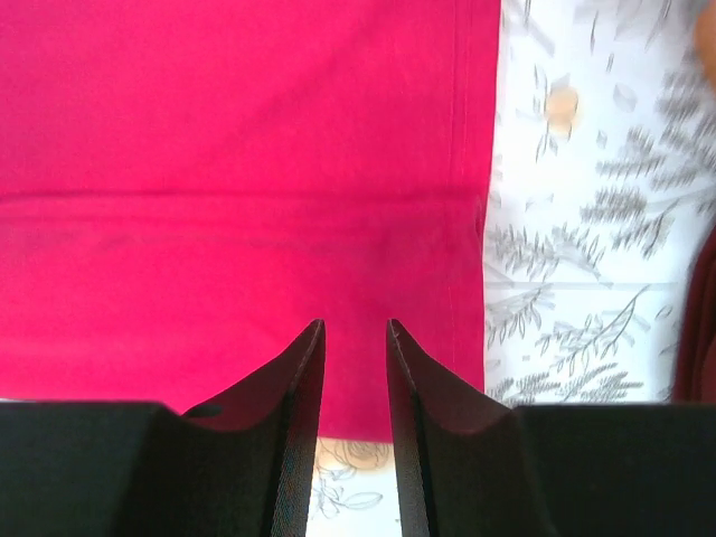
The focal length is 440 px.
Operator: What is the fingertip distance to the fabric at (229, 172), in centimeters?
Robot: 10.6 cm, roughly.
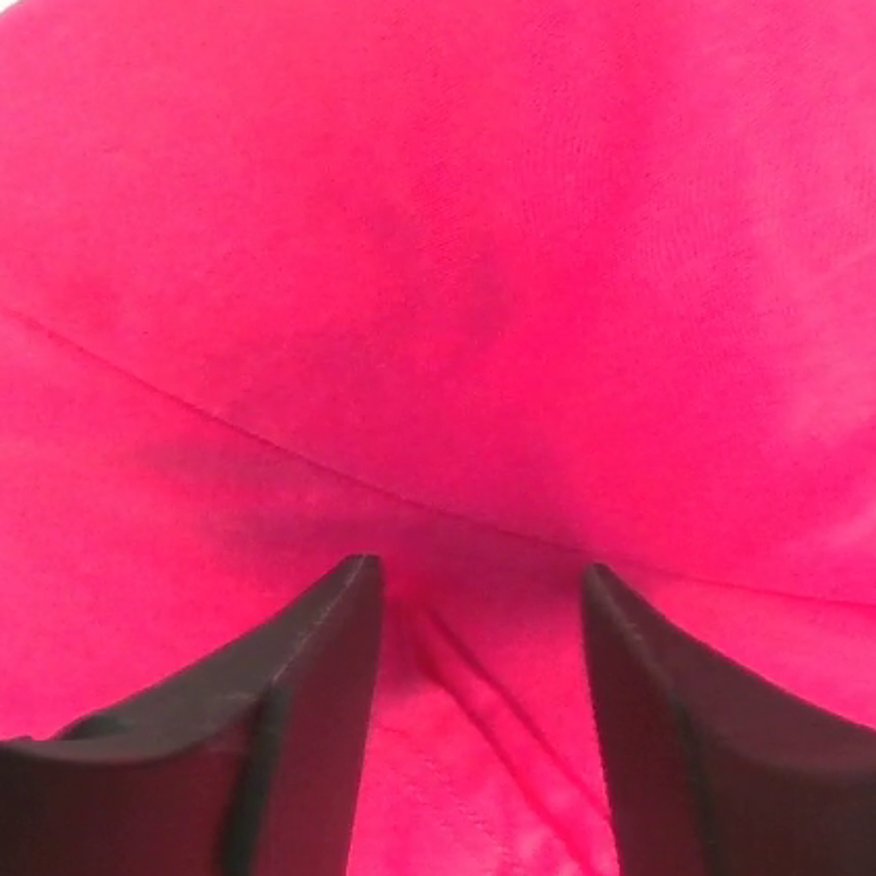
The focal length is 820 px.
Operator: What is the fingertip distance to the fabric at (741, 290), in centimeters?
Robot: 6.8 cm, roughly.
